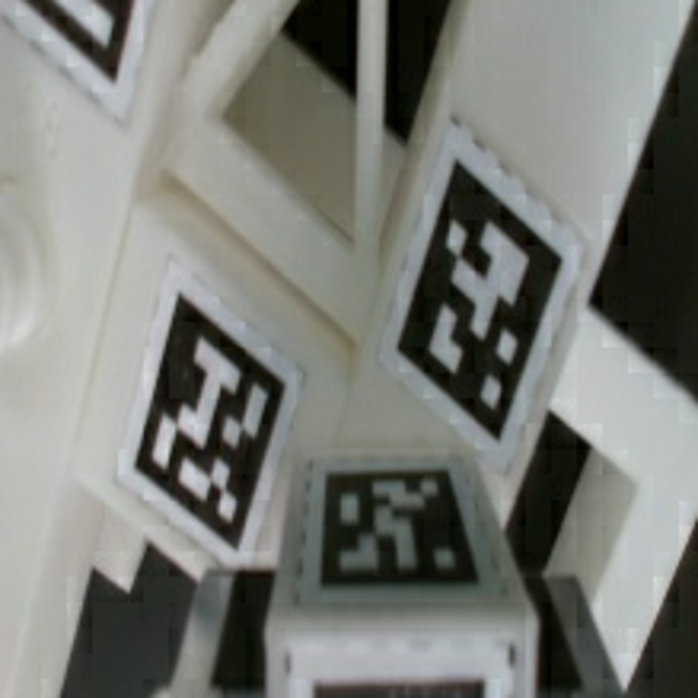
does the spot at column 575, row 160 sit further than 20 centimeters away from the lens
No.
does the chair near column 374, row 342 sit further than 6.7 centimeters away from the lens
Yes.
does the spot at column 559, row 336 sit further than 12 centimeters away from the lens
No.
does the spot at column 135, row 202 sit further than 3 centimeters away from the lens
Yes.
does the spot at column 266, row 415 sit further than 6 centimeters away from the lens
Yes.
